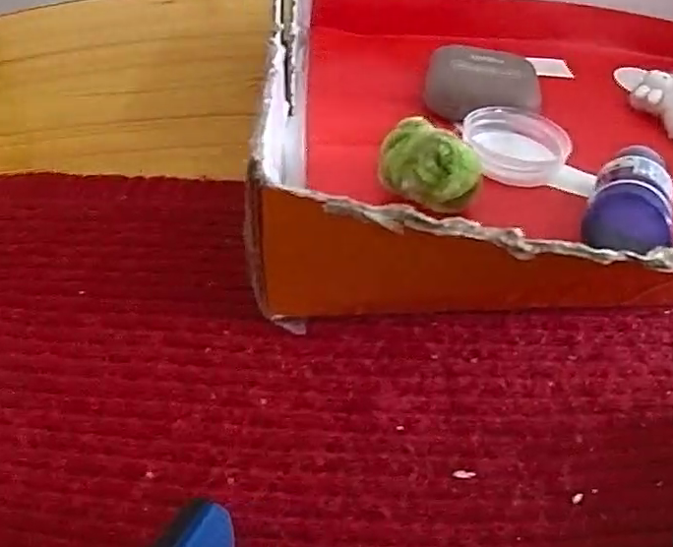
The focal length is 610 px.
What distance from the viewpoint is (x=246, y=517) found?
123 millimetres

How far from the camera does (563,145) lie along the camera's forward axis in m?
0.21

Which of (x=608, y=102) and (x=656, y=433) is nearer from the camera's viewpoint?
(x=656, y=433)

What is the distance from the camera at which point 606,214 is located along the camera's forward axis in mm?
155

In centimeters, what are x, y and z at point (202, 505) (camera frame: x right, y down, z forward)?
(-2.6, 4.1, 10.2)

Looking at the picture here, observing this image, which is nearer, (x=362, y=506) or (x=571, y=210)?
(x=362, y=506)

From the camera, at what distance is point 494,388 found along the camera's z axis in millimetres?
147

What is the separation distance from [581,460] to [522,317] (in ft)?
0.15

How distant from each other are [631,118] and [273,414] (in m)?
0.22

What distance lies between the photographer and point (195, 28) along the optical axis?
0.33m

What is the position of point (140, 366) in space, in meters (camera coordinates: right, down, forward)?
(-0.052, 0.023, 0.152)

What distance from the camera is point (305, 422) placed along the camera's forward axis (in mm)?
140

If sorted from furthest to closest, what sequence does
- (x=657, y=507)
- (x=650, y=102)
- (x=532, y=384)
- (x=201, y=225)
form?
(x=650, y=102)
(x=201, y=225)
(x=532, y=384)
(x=657, y=507)

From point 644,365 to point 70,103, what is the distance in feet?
0.88

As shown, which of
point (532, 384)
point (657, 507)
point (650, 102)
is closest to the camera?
point (657, 507)

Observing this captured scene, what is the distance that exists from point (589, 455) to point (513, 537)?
3.0cm

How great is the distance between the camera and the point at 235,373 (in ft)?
0.49

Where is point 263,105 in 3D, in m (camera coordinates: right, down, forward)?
(-0.019, -0.042, 0.149)

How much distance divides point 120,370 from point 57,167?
11.7 cm

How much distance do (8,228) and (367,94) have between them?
0.15 m

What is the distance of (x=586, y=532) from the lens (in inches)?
4.62

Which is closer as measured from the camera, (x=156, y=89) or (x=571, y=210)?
(x=571, y=210)

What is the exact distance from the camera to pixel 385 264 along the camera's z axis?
0.460ft
